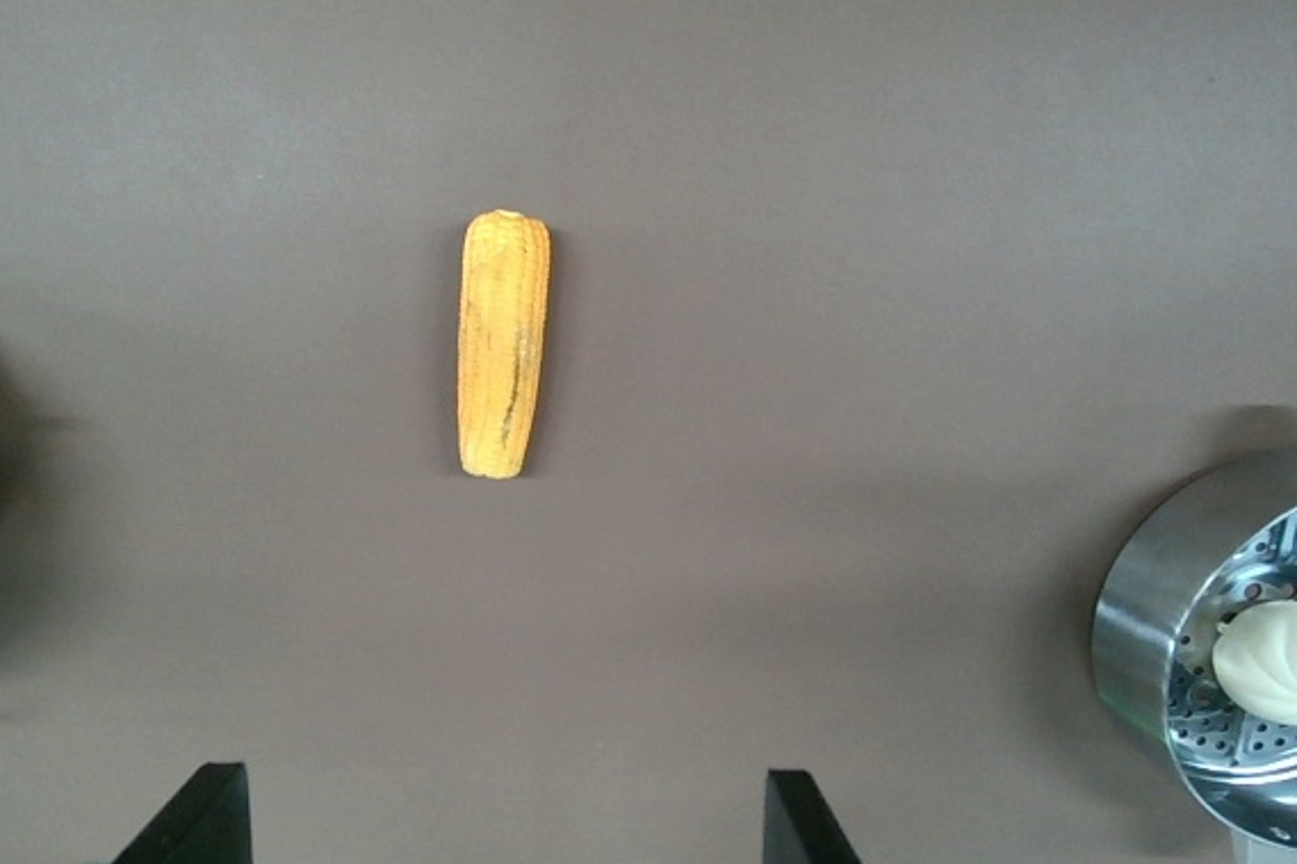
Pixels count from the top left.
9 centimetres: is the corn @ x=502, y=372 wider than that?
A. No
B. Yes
A

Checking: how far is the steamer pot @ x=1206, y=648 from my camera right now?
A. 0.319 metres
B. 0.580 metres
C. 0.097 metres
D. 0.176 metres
B

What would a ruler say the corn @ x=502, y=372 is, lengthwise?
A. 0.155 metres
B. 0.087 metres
A

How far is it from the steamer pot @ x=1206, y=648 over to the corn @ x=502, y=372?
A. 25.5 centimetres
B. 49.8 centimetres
B

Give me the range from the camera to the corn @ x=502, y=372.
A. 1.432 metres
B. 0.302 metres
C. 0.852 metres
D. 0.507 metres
D

